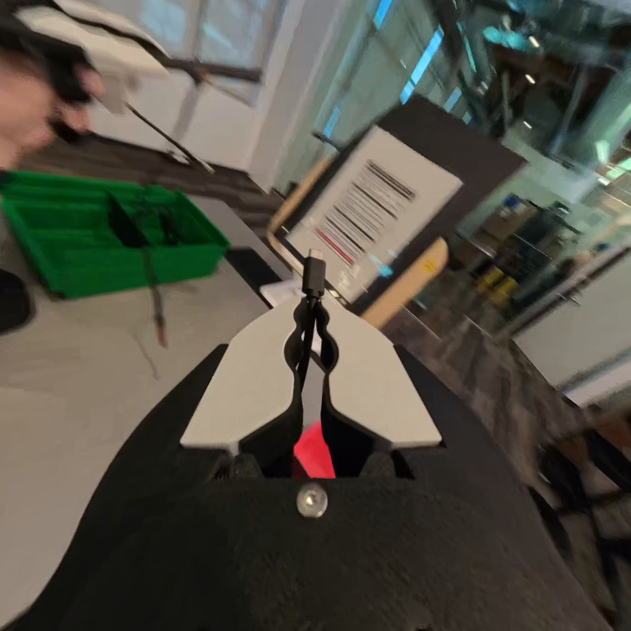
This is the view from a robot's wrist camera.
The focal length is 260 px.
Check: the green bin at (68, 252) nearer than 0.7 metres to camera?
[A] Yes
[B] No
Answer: [A]
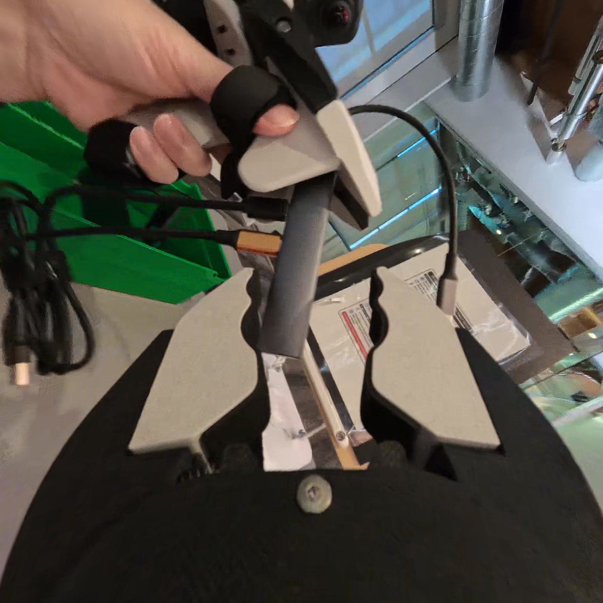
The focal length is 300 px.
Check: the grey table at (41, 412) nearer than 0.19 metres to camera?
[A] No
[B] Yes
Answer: [A]
